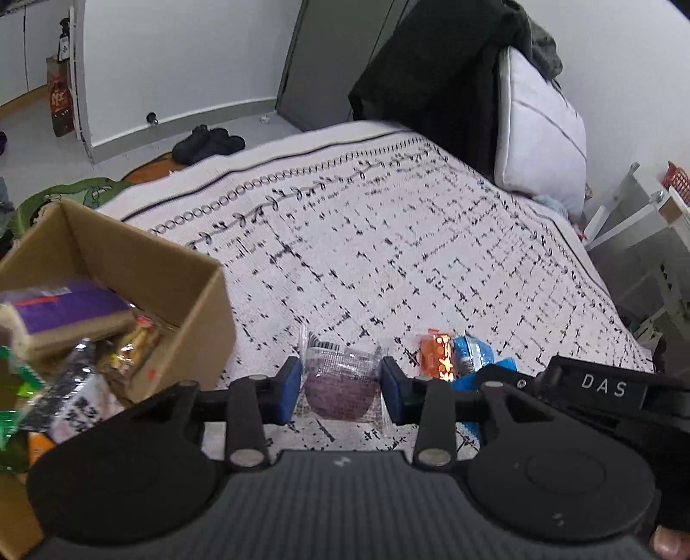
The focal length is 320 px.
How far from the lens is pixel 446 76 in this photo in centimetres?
41.8

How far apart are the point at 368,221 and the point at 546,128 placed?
42.6 cm

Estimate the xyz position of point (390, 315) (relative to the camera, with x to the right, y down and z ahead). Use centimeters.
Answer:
(4.4, 2.5, 28.4)

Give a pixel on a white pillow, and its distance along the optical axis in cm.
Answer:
[539,129], 44.5 cm

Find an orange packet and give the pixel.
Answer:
[438,356]

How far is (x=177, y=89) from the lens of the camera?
0.94 metres

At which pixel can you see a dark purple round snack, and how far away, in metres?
[341, 386], 0.133 metres

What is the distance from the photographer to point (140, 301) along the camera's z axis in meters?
0.21

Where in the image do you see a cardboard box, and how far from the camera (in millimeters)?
(142, 276), 184 millimeters

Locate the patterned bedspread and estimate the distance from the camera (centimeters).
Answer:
(388, 241), 33.6 centimeters

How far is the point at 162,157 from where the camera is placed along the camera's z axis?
0.98m

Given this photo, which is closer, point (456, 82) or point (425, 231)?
point (425, 231)

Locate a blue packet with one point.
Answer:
(472, 351)

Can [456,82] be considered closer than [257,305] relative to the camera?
No

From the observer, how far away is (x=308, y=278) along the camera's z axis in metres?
0.28

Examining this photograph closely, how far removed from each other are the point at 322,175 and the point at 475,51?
338 millimetres

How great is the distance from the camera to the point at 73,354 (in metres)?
0.13

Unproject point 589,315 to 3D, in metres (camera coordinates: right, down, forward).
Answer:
(0.364, 0.042, 0.366)

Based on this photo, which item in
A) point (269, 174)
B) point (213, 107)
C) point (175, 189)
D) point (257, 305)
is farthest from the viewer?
point (213, 107)

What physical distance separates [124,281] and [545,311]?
1.457 feet

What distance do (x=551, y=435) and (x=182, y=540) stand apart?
7.9cm

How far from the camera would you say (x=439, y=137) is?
1.674 ft

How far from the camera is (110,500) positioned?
0.123 feet
